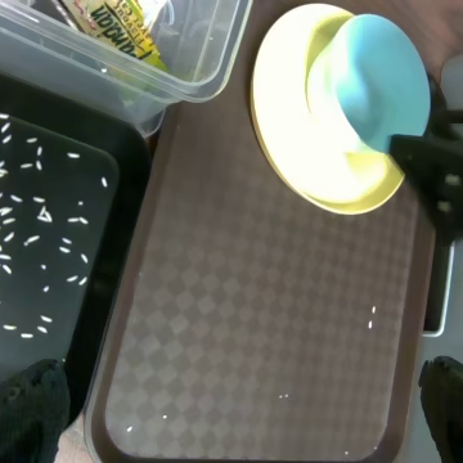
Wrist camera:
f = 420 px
Are the gripper fingertips closer than 10 cm to the yellow plate at 346,181? Yes or no? -> No
gripper pushed 30 cm where it points... still short of the brown tray at 255,371? Yes or no? -> No
How far laterally do the gripper fingers have to travel to be aligned with the brown tray at 255,371? -> 1.0 cm to the right
